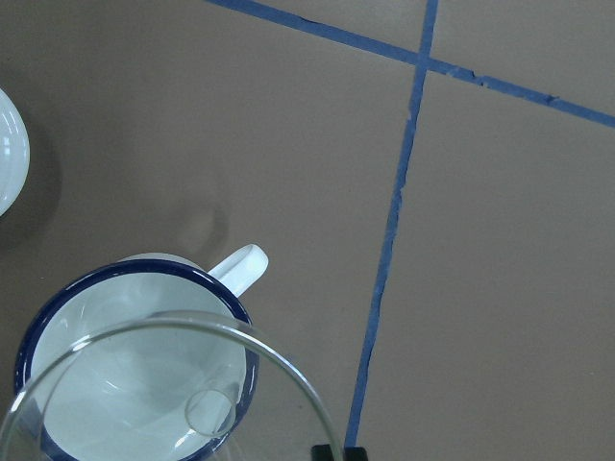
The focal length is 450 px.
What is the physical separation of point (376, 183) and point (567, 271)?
20.3cm

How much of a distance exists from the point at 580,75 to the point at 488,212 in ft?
0.50

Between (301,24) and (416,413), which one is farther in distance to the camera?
(416,413)

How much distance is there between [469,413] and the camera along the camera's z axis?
384mm

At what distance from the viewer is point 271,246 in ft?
1.08

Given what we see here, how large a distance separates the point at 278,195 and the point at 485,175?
0.18 m

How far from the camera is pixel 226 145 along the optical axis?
316 millimetres

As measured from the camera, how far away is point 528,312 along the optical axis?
395 mm

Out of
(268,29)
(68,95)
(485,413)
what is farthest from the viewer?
(485,413)

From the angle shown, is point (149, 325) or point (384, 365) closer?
point (149, 325)

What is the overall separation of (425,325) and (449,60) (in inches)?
8.48

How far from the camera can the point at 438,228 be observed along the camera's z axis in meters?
0.36

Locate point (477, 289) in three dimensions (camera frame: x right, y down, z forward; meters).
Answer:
(0.143, 0.048, 0.379)

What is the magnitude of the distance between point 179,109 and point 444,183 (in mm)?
212

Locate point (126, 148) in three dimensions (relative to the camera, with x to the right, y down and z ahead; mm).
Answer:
(-121, -57, 298)

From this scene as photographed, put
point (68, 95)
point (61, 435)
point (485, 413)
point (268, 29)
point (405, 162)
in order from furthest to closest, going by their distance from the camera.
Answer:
point (485, 413) > point (405, 162) > point (268, 29) > point (68, 95) > point (61, 435)

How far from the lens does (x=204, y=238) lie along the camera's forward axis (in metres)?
0.32

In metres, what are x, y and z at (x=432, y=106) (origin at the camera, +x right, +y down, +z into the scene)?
(0.100, -0.102, 0.357)

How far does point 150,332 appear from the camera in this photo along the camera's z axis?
0.20m

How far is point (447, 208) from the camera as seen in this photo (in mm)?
367

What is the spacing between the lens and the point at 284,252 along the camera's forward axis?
0.33 metres

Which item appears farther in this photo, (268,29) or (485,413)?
(485,413)

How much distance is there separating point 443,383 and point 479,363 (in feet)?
0.12
